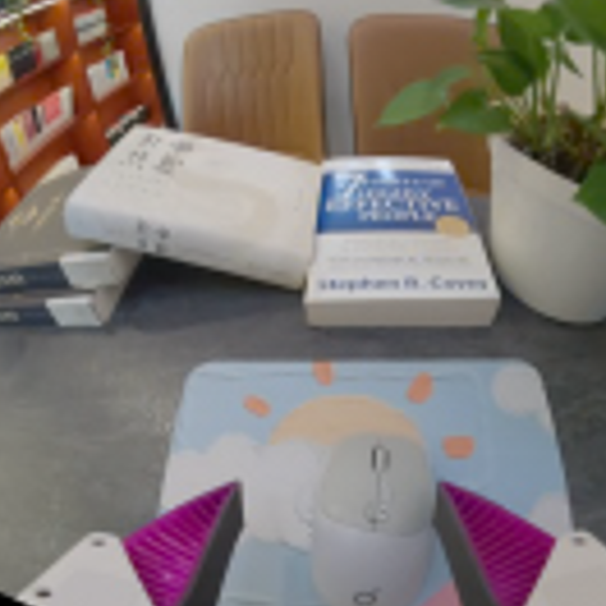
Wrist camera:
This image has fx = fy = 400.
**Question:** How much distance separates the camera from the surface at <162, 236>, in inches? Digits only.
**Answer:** 11.6

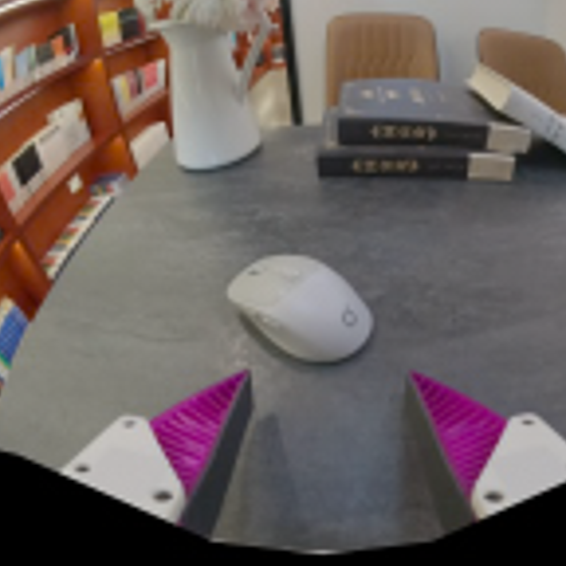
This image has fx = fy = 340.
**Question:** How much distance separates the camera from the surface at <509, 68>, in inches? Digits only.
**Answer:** 27.4

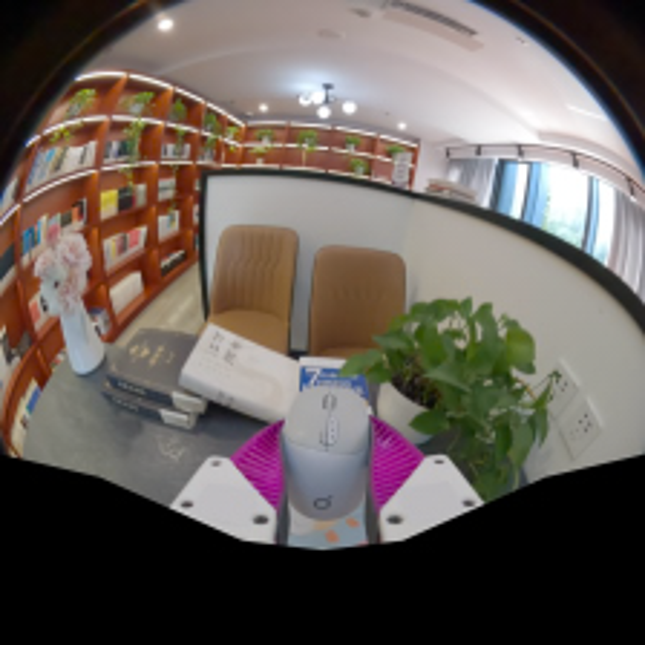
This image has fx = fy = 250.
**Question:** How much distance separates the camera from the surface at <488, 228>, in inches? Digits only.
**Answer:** 23.5

